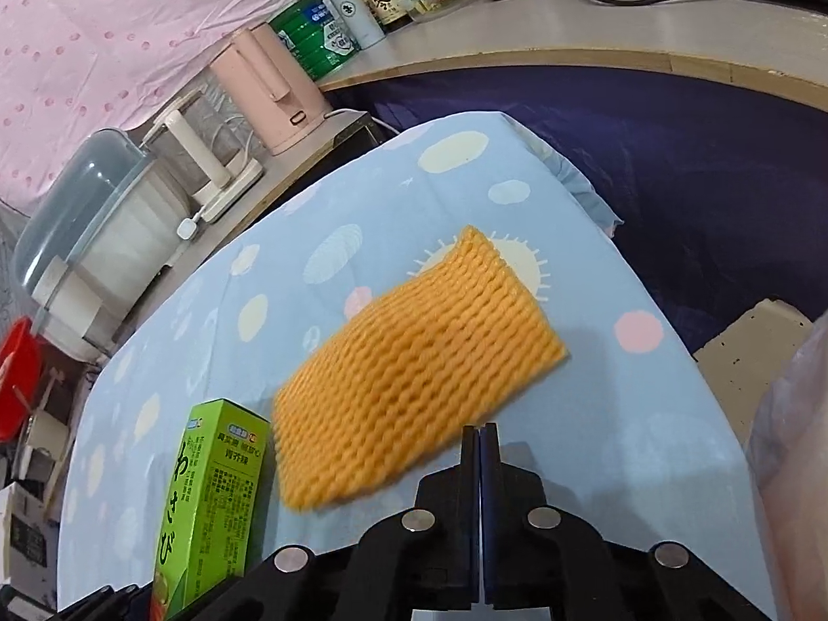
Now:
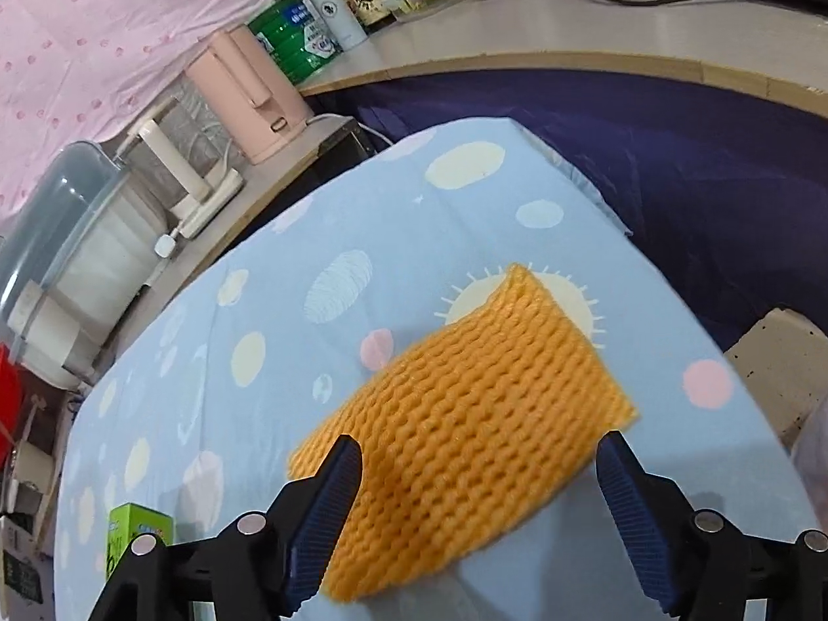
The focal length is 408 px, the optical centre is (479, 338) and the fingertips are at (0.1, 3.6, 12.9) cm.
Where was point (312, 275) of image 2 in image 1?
[313, 246]
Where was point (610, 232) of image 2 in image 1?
[570, 206]
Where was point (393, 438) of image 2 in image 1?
[355, 368]
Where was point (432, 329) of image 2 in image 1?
[400, 283]
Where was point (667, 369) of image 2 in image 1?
[603, 320]
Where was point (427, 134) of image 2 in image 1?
[426, 126]
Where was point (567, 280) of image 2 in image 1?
[523, 245]
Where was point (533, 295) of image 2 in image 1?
[479, 249]
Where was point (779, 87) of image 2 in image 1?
[741, 72]
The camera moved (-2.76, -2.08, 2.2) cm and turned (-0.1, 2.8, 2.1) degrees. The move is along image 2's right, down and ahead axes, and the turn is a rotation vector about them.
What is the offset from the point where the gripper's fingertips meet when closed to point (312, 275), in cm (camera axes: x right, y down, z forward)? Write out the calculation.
Same point in image 1: (313, 246)
Lens distortion: too large to triangulate
Estimated depth ≈ 23.3 cm
Right of the camera ≈ -10.2 cm
Down from the camera ≈ -3.9 cm
From the fingertips = (right, down, depth) - fingertips = (-10.2, -3.9, 23.3) - (0.1, 3.6, 12.9) = (-10.3, -7.5, 10.4) cm
Between the fingers? no
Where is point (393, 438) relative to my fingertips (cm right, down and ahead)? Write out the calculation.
Same point in image 1: (355, 368)
Lens distortion: small
With the camera's turn undone = (355, 368) rotated by (0.1, -2.8, -2.1) degrees = (334, 373)
Parallax in y = 373 - 438 = -65 px
Pixels from centre = 373 - 338 = 35 px
Depth = (focal length * move down - pixels from centre * move ahead) / parallax = (408 * (-2.08) - 35 * 2.2) / (-65) = (-848.64 - 77) / (-65) = -925.64 / (-65) = 14.2 cm
Right of the camera ≈ -3.1 cm
Down from the camera ≈ 3.6 cm
From the fingertips = (right, down, depth) - fingertips = (-3.1, 3.6, 14.2) - (0.1, 3.6, 12.9) = (-3.2, 0.0, 1.3) cm
Between the fingers? maybe
